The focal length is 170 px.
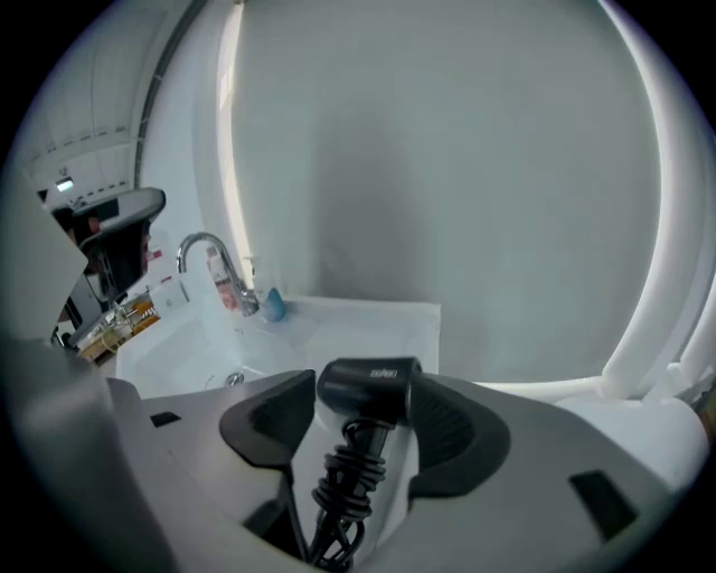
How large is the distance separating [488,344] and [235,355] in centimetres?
79.4

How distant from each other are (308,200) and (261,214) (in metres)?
0.250

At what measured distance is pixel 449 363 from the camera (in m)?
0.499

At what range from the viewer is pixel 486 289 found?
14.61 inches

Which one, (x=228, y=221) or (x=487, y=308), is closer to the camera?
(x=487, y=308)

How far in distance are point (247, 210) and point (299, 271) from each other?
0.362 metres

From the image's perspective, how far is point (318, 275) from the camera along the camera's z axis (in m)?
0.568

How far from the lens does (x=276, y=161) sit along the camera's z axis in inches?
18.15

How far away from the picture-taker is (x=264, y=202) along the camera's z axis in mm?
546

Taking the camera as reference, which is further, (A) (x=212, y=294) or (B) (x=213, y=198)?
(A) (x=212, y=294)

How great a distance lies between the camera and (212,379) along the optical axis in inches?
16.33

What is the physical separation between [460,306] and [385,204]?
1.089ft

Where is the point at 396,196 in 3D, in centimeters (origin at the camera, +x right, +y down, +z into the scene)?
(9.0, -21.7, 37.5)

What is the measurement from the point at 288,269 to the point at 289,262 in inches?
1.22

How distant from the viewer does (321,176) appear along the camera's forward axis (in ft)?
1.401

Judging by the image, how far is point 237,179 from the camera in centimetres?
56.1

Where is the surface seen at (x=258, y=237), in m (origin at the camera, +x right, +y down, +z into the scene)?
(-0.416, -0.201, 0.627)

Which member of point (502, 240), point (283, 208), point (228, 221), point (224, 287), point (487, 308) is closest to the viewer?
point (502, 240)

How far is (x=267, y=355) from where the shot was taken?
403mm

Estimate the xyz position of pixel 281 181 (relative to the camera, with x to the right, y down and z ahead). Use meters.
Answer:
(-0.262, -0.350, 0.485)

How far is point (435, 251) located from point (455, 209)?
10.8 cm

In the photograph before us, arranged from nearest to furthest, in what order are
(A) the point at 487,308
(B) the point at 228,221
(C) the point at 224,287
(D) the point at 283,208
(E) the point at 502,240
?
(E) the point at 502,240 < (A) the point at 487,308 < (C) the point at 224,287 < (D) the point at 283,208 < (B) the point at 228,221

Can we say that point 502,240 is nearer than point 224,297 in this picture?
Yes
